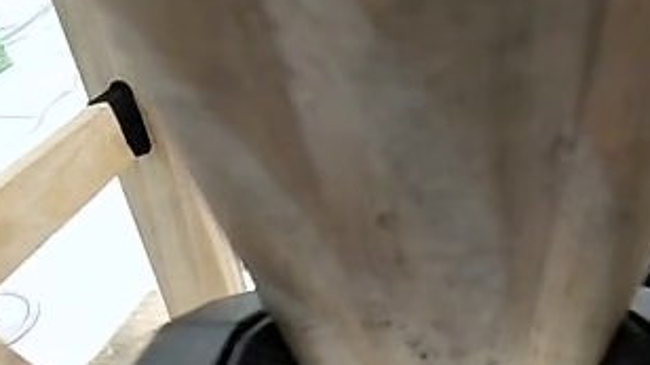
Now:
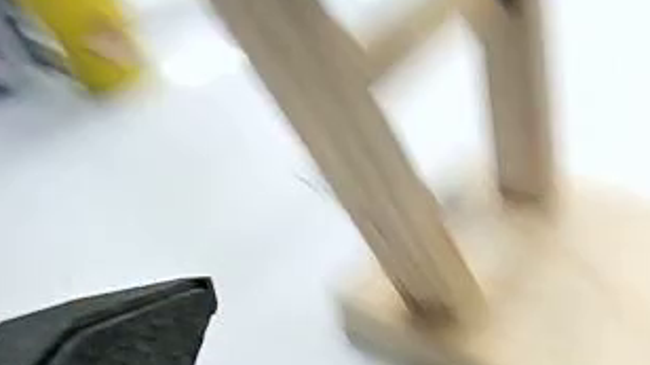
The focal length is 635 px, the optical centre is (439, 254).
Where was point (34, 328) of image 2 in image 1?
on the gripper
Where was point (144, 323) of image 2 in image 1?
on the gripper
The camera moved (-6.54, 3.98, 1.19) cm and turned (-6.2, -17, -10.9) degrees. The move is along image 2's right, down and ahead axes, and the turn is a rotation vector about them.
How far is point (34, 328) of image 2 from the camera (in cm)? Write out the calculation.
Match in image 1: it moves with the camera, so can't triangulate
Estimated depth ≈ 6.9 cm
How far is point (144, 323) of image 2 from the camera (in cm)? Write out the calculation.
Match in image 1: it moves with the camera, so can't triangulate
Estimated depth ≈ 8.2 cm
